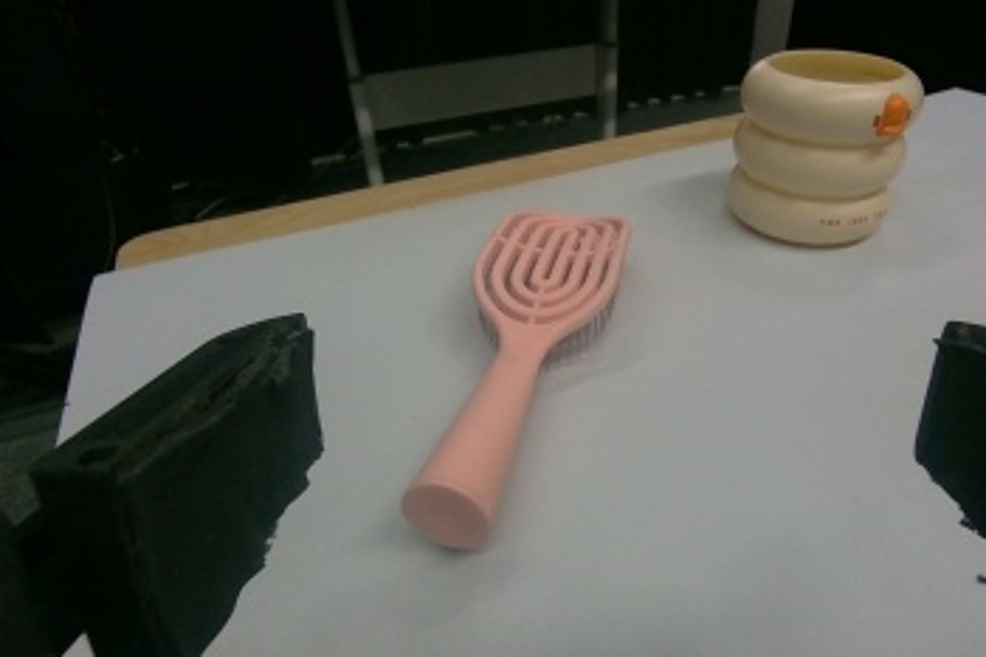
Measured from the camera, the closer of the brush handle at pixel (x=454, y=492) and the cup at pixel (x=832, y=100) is the brush handle.
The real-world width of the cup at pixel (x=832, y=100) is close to 10 cm.
